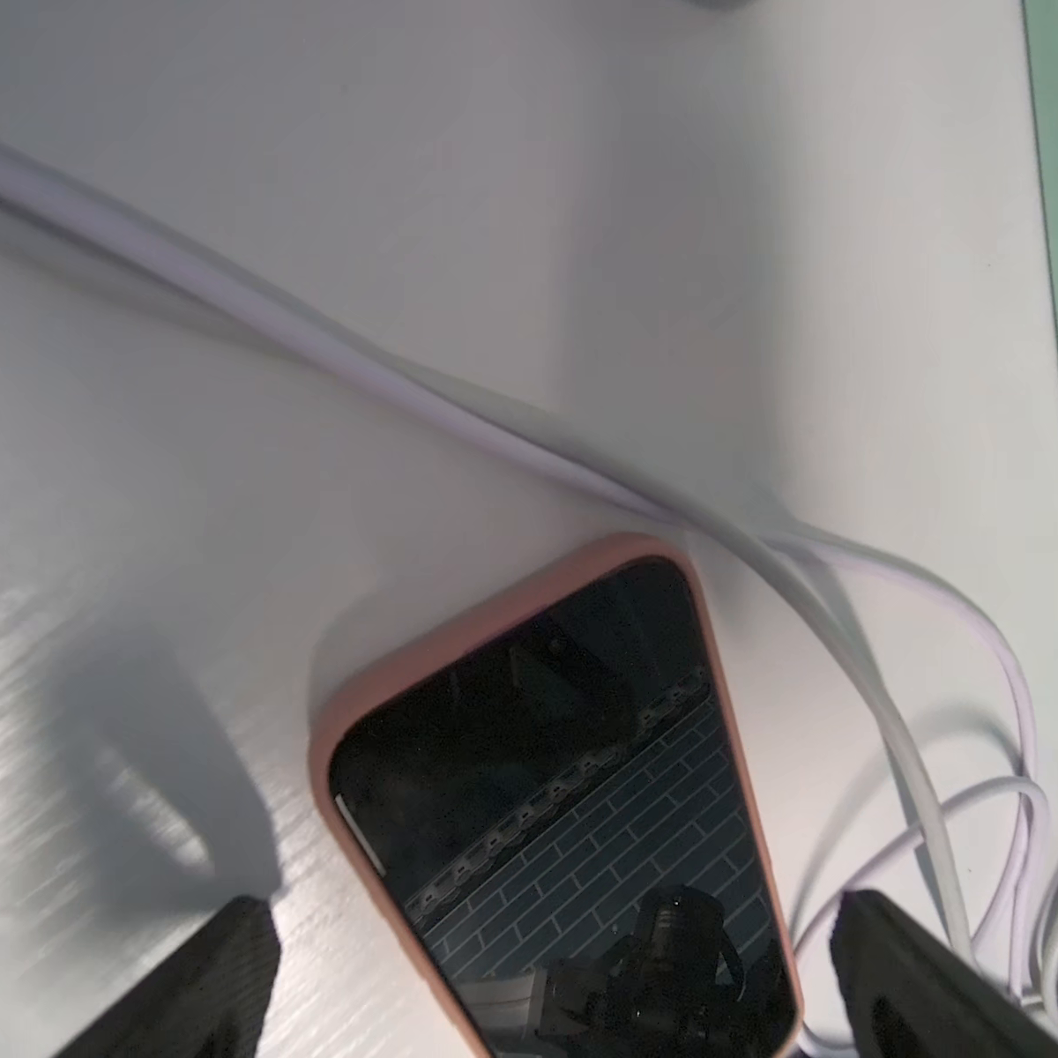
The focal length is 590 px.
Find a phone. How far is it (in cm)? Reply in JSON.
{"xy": [530, 777], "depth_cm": 10.8}
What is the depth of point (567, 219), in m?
0.096
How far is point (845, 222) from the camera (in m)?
0.120
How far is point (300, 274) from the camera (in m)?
0.081
